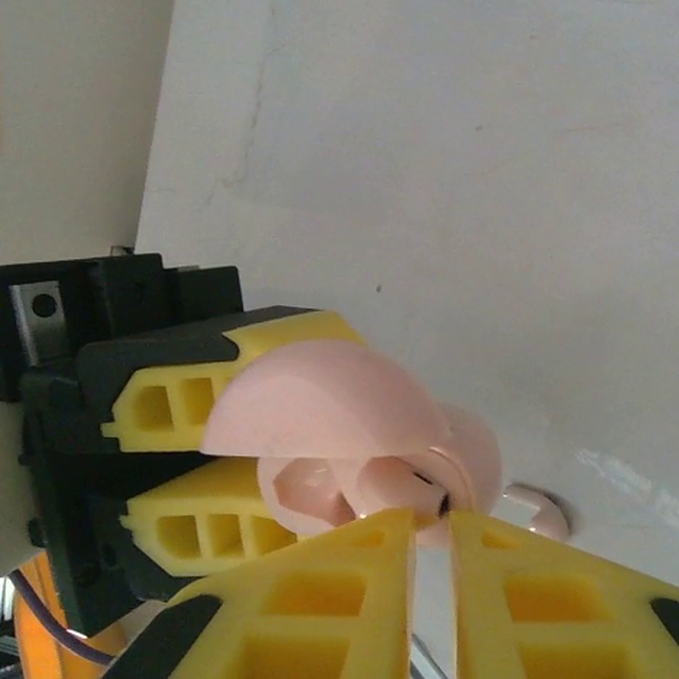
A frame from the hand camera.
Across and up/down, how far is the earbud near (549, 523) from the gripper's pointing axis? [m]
You'd move 0.046 m right and 0.095 m down.
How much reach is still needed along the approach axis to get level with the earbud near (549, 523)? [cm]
Looks like 9.7 cm.
